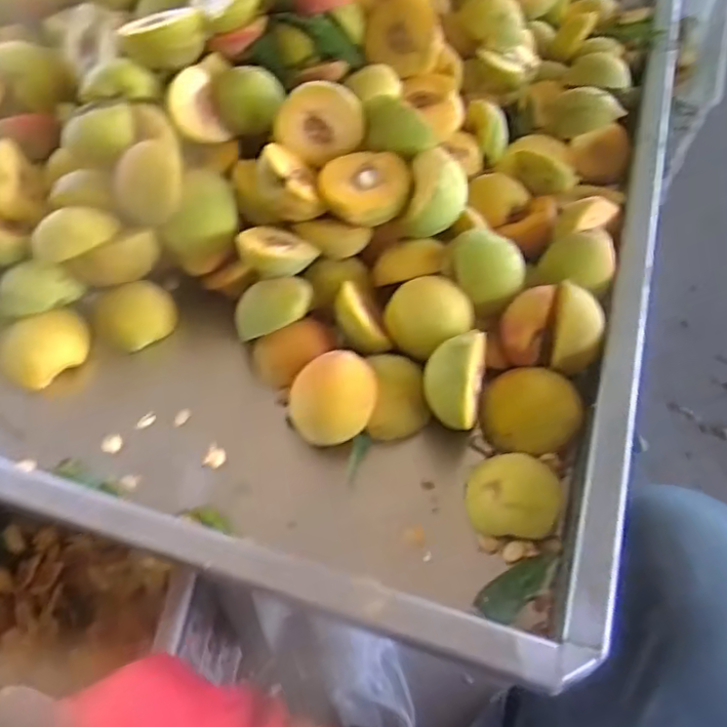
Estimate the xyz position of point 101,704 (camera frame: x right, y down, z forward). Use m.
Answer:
(-0.123, 0.160, 0.313)

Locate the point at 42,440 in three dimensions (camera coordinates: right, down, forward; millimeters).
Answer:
(-221, 53, 460)

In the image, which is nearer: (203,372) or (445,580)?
(445,580)

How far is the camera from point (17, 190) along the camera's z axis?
50.2cm

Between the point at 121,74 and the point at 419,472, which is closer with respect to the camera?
the point at 419,472

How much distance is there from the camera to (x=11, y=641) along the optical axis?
71.2 centimetres

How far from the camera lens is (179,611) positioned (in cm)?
50.3

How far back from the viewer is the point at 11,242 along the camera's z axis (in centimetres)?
48.4

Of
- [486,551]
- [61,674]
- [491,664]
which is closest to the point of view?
[491,664]

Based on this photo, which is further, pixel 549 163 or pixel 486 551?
pixel 549 163

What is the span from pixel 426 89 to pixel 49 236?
12.52 inches

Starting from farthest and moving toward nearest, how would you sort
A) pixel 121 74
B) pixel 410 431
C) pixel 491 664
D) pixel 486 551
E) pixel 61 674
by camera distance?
pixel 61 674, pixel 121 74, pixel 410 431, pixel 486 551, pixel 491 664

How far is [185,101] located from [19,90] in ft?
0.511

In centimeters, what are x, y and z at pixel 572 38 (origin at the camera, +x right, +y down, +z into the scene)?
(22.1, -34.4, 70.9)

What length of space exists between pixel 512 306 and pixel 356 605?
240 millimetres

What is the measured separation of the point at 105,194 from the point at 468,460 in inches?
12.79

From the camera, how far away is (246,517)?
428mm

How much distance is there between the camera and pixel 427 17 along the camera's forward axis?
0.544 meters

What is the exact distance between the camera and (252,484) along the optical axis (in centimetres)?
44.3

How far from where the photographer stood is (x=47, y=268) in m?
0.486

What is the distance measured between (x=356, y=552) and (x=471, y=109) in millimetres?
409

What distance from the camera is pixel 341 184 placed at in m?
0.489

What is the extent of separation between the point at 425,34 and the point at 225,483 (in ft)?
1.278
